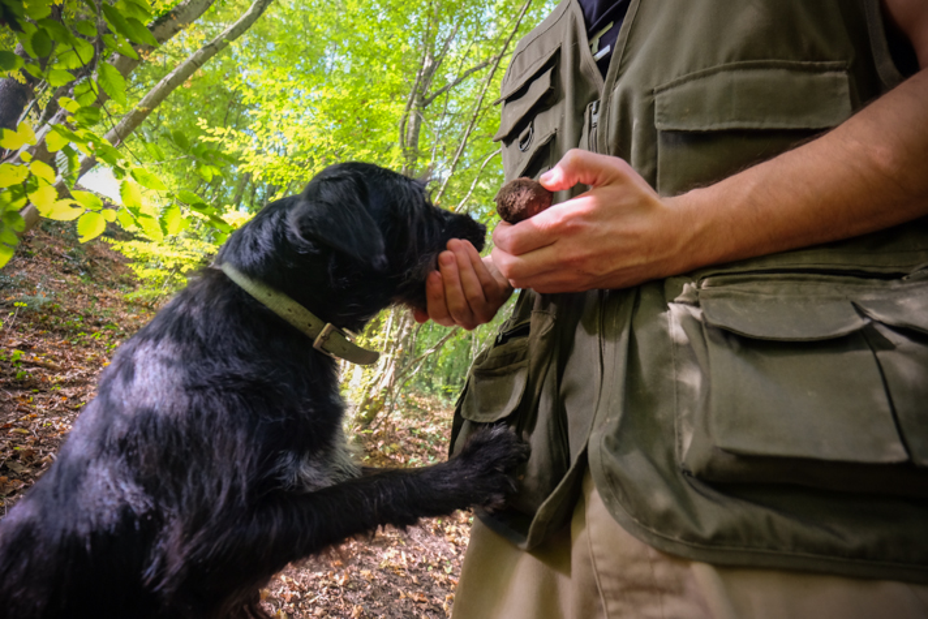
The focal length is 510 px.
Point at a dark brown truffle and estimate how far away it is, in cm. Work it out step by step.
Pixel: (522, 200)
Edges: (497, 207), (550, 192)
Apparent size = sqrt((550 - 497)^2 + (207 - 192)^2) = 55 px
Physical size: about 4.5 cm
Depth = focal length * physical size / apparent size = 510 * 4.5 / 55 = 41.7 cm
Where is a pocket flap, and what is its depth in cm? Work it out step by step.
Pixel: (756, 98)
Edges: (654, 103), (847, 90)
Apparent size = sqrt((847 - 654)^2 + (103 - 90)^2) = 193 px
Physical size: about 13.2 cm
Depth = focal length * physical size / apparent size = 510 * 13.2 / 193 = 34.9 cm
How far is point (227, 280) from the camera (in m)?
0.543
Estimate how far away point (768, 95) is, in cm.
34.6
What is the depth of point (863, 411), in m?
0.266
